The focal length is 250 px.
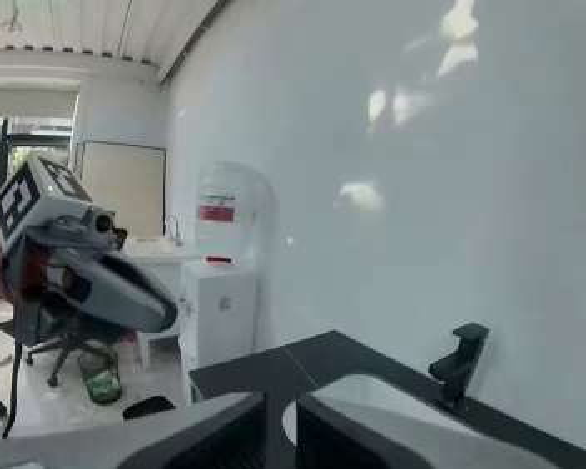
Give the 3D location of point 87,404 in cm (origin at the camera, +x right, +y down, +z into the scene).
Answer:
(-111.2, 89.0, 91.0)

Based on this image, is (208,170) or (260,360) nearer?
(260,360)

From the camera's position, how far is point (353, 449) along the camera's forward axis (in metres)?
0.061

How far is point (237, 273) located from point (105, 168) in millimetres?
2469

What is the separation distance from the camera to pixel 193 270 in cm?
97.7

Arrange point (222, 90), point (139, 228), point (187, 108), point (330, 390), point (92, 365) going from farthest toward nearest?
point (139, 228), point (187, 108), point (222, 90), point (92, 365), point (330, 390)

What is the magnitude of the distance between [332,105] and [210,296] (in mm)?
851

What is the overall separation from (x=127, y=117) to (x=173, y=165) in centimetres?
115.1

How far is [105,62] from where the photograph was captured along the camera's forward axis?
2432 mm

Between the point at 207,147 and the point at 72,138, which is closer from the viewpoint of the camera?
the point at 207,147

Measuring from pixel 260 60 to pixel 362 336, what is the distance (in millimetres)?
1373

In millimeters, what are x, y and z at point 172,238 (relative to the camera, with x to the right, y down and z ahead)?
(-1040, 20, 2029)

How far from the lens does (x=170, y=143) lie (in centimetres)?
262.0

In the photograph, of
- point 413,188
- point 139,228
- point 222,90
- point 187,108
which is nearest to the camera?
point 413,188

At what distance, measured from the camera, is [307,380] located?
1.614 ft

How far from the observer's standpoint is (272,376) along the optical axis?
490mm

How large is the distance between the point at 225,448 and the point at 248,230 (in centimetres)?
106.8

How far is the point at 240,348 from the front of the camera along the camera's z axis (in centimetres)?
108.2

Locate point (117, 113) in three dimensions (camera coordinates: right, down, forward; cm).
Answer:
(-214.0, -156.3, 260.7)

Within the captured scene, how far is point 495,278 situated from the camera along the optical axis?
0.446m

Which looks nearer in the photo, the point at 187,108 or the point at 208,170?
the point at 208,170

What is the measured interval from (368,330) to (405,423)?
2.202 feet

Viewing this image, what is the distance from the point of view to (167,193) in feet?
8.627
